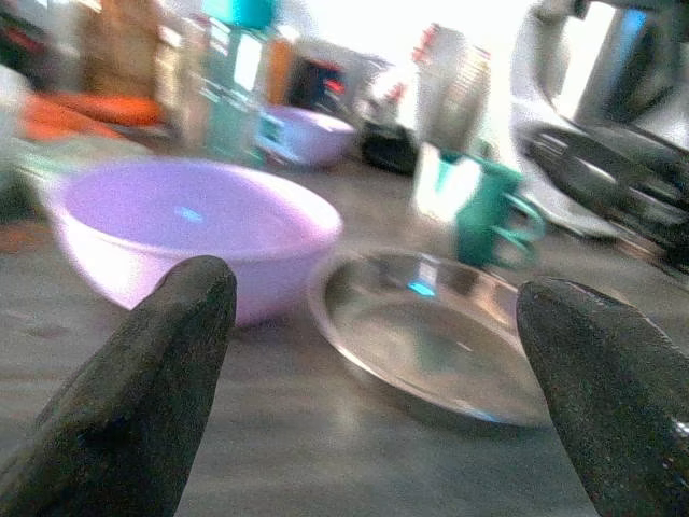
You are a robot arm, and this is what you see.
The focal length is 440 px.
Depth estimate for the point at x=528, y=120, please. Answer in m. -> 0.573 m
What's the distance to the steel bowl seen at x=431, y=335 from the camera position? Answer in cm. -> 26.8 cm
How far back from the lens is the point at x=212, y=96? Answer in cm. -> 37.0 cm
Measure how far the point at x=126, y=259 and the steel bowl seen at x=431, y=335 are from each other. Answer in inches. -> 6.9 in
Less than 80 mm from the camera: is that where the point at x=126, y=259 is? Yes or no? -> no
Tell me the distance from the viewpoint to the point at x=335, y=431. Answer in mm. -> 190 mm
